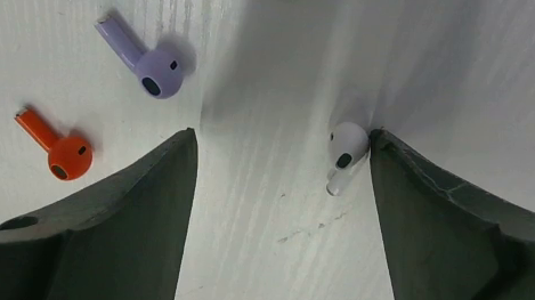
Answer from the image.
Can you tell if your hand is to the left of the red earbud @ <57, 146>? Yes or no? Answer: no
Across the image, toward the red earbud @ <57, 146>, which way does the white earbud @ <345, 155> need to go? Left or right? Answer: left
